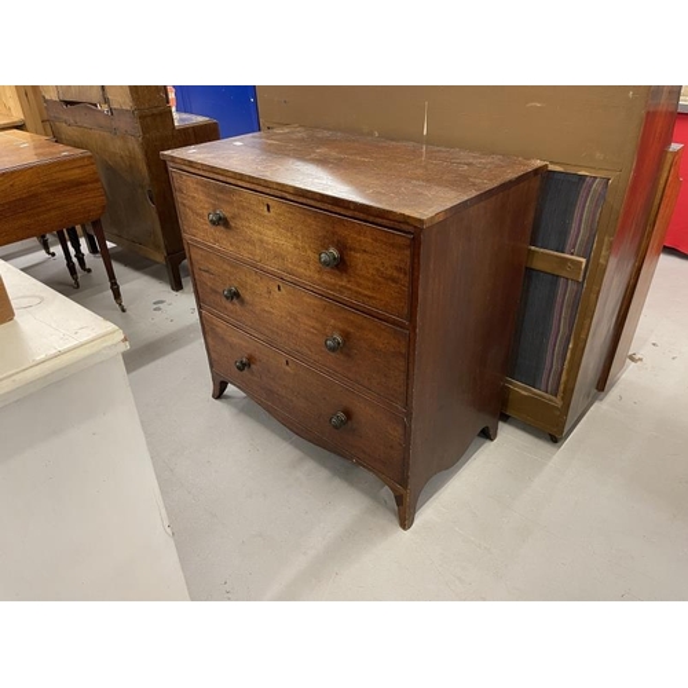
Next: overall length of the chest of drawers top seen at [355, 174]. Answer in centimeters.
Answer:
101 centimetres.
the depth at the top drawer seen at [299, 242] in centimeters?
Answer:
211 centimetres.
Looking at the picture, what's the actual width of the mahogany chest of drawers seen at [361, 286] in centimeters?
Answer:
94 centimetres.
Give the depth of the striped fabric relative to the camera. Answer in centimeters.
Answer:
241 centimetres.
